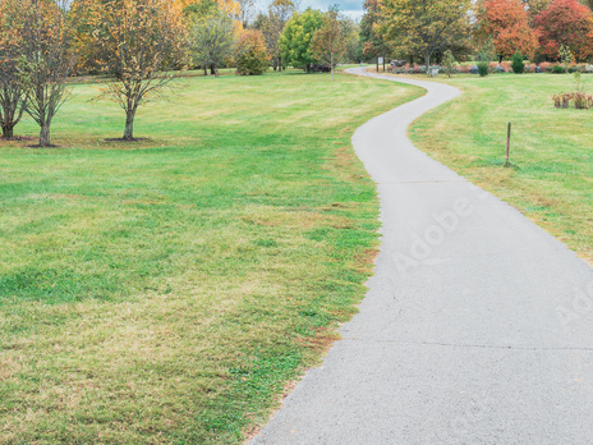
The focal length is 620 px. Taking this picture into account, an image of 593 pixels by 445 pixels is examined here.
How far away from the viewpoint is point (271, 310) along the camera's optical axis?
626cm

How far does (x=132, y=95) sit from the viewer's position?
22.6 m

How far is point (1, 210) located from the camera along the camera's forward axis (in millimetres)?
9907

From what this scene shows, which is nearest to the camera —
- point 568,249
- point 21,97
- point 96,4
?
point 568,249

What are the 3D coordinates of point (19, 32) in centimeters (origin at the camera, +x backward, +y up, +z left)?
(-2031, 631, 912)

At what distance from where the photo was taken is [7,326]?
5559 mm

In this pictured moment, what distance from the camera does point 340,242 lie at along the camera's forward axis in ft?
29.8

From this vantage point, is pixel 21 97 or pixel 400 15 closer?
pixel 21 97

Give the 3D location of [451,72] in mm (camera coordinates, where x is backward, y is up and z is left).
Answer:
(-61743, 15515, -16023)

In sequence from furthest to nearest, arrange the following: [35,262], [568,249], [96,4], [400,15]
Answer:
[400,15] > [96,4] > [568,249] > [35,262]

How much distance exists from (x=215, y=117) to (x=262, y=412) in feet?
101

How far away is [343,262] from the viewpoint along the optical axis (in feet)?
26.6

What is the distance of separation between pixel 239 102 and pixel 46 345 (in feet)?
123

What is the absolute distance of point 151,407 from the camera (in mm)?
4313

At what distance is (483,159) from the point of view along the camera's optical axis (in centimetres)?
1769

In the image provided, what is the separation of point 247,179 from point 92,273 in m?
7.54

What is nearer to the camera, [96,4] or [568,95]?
[96,4]

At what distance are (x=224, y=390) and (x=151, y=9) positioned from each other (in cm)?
1944

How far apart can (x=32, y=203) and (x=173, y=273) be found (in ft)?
14.8

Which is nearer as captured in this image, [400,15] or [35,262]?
[35,262]

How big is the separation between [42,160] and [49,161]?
385 mm

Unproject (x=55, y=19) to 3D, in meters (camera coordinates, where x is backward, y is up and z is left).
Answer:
(-20.32, 6.76, 7.98)

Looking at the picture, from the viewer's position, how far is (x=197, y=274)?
7241 millimetres
